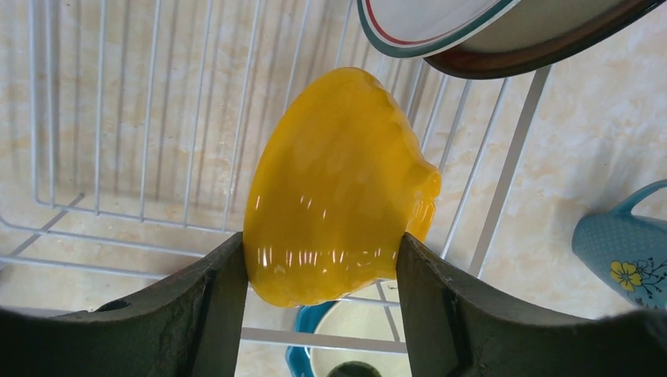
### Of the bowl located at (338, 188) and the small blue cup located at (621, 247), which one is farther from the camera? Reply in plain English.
Of the pair the small blue cup located at (621, 247) and the bowl located at (338, 188), the one farther out is the small blue cup.

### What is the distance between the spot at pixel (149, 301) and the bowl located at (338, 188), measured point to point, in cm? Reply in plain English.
The direct distance between the spot at pixel (149, 301) and the bowl located at (338, 188) works out to 7.3 centimeters.

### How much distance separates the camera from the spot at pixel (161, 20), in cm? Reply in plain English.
The camera is separated from the spot at pixel (161, 20) by 23.6 centimeters.

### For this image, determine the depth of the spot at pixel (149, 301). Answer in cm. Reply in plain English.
The distance from the camera to the spot at pixel (149, 301) is 7.4 centimeters.

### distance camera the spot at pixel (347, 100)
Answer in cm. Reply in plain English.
Measured from the camera, the spot at pixel (347, 100) is 13.6 centimeters away.

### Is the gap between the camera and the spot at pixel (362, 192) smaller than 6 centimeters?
No

